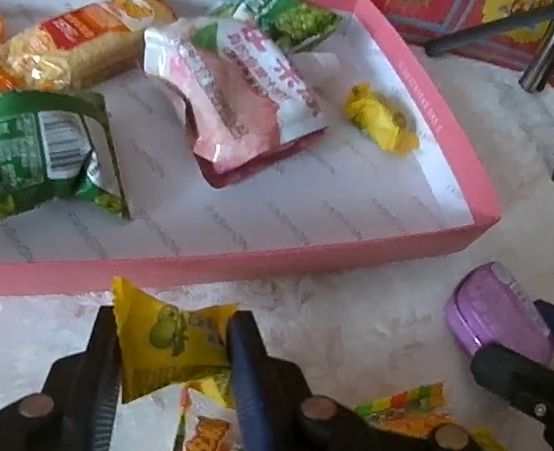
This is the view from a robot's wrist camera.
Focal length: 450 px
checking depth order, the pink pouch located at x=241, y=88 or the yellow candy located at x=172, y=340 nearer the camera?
the yellow candy
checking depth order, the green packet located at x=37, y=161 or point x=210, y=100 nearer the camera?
the green packet located at x=37, y=161
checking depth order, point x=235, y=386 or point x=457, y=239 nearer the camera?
point x=235, y=386
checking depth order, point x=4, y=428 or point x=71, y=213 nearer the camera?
point x=4, y=428
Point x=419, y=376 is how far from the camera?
about 168 millimeters
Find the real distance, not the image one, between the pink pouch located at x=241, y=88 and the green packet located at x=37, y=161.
about 85 millimeters
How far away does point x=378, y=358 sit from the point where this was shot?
about 166 millimeters
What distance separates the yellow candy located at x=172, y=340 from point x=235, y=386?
about 21 millimeters
